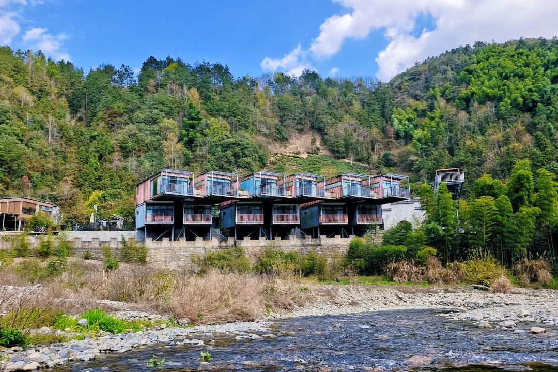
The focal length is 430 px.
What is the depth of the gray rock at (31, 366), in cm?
870.3
